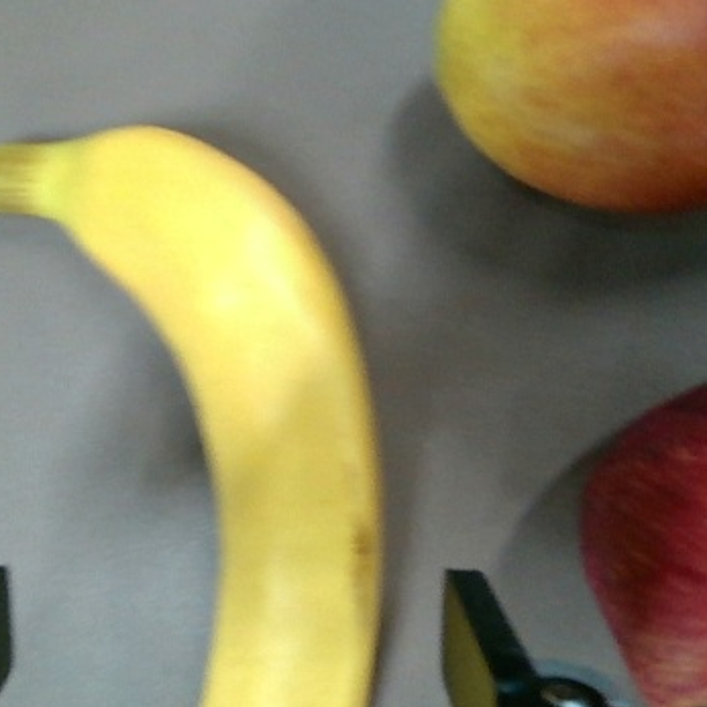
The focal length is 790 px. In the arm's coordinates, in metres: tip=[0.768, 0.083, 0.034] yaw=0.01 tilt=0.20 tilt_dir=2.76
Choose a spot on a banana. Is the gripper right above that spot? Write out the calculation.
Banana: at (251, 455)
Where the gripper would land: (230, 609)
Error right in the image ≈ 0.006 m
Error up in the image ≈ 0.034 m
Image right, in the arm's axes = (cos(yaw), sin(yaw)) = (cos(0.01), sin(0.01)) = (1.000, 0.010)
Image up, in the arm's axes = (-sin(yaw), cos(yaw)) = (-0.010, 1.000)
Move = error right · image right + error up · image up = 0.006 · (1.000, 0.010) + 0.034 · (-0.010, 1.000) = (0.006, 0.034) m
Target = tip + move = (0.768, 0.083) + (0.006, 0.034) = (0.774, 0.117) m
Length of the move = √(0.006² + 0.034²) = 0.035 m
Lined up (within 0.02 m)? 0.035 ≥ 0.02, so no
